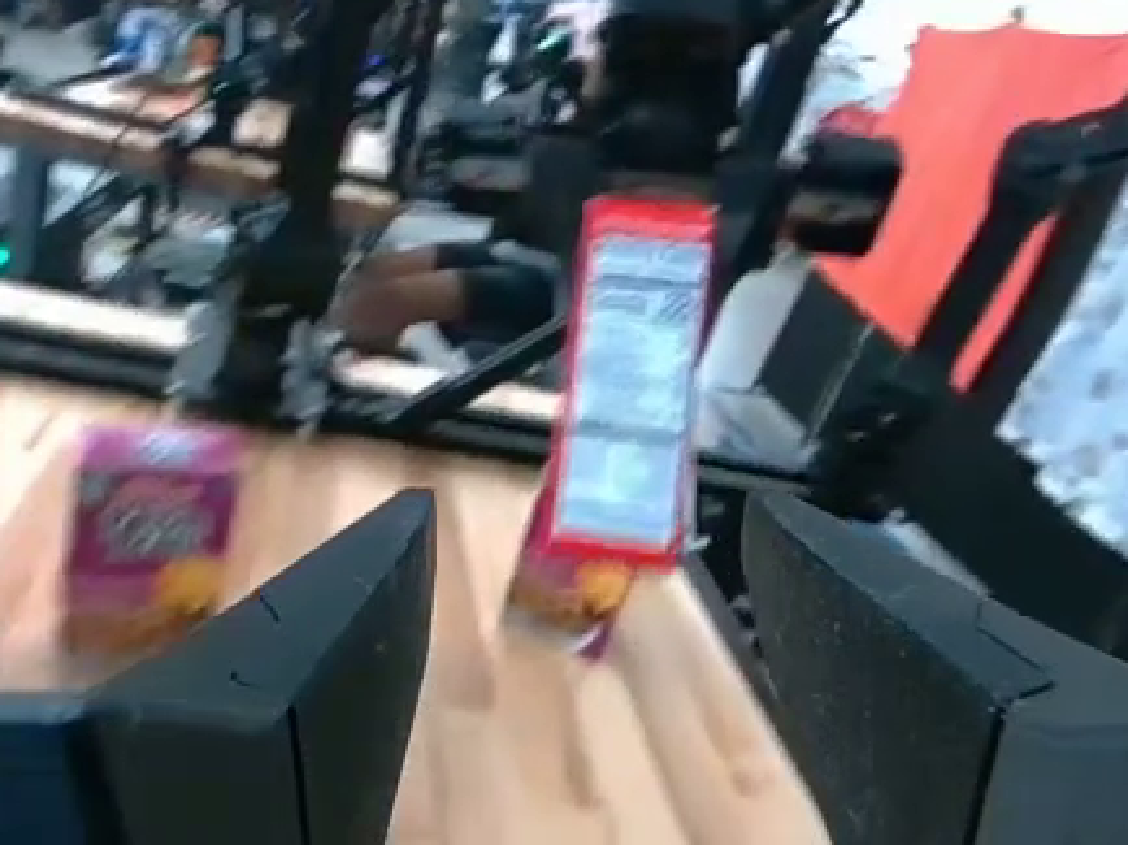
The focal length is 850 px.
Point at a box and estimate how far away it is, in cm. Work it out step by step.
Location: (159, 469)
Endpoints: (70, 530), (227, 549)
Apparent span = sqrt((227 - 70)**2 + (549 - 530)**2) = 158 px
Real span ~ 7.2 cm
Distance from the camera = focal length * real span / apparent span = 850 * 7.2 / 158 = 38.7 cm
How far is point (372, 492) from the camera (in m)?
0.666
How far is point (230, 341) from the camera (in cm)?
69.8
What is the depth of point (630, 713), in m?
0.510
